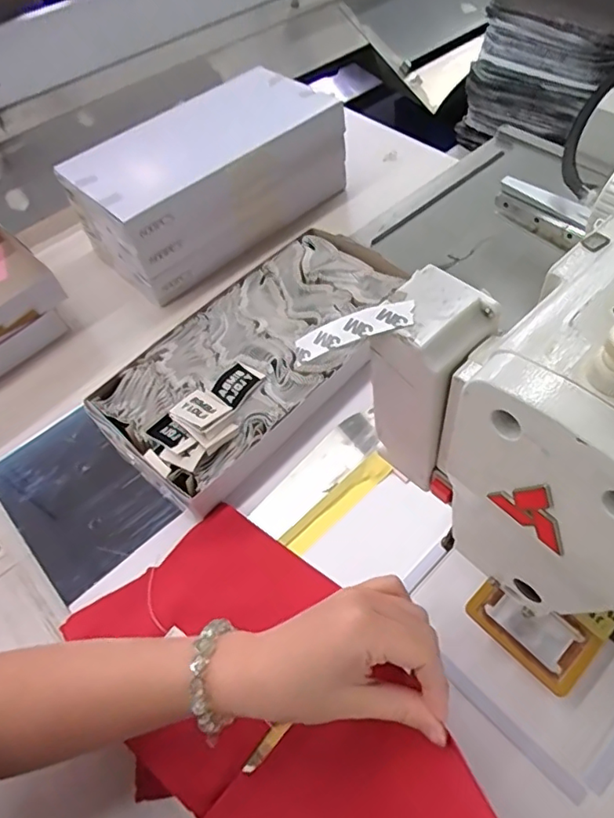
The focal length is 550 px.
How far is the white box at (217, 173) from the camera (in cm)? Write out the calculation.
Endpoints: (89, 241), (343, 108)
Real size ≈ 36.1 cm
Apparent size = √((343 - 89)² + (241 - 108)²) = 287 px
Distance = focal length · real size / apparent size = 550 · 36.1 / 287 = 69.2 cm
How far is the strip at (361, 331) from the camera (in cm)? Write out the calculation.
Endpoints: (295, 350), (414, 308)
Real size ≈ 5.8 cm
Apparent size = √((414 - 295)² + (350 - 308)²) = 126 px
Distance = focal length · real size / apparent size = 550 · 5.8 / 126 = 25.3 cm
